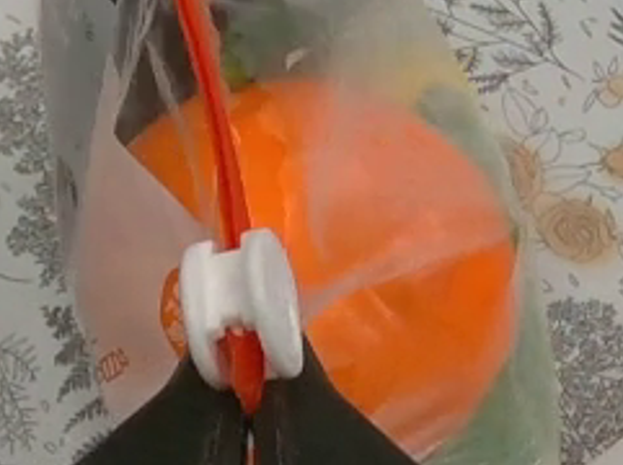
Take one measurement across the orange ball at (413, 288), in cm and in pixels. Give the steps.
Physical span ≈ 6.1 cm
Endpoints: (313, 82), (474, 411)
Span in the image = sqrt((474 - 313)^2 + (411 - 82)^2) = 366 px
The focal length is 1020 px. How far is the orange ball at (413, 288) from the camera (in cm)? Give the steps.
Depth = focal length * physical span / span in the image = 1020 * 6.1 / 366 = 17.0 cm
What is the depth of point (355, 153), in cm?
16.6
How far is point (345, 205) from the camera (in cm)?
16.0
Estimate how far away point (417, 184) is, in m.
0.168
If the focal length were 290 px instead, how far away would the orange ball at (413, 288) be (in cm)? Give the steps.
Depth = focal length * physical span / span in the image = 290 * 6.1 / 366 = 4.8 cm
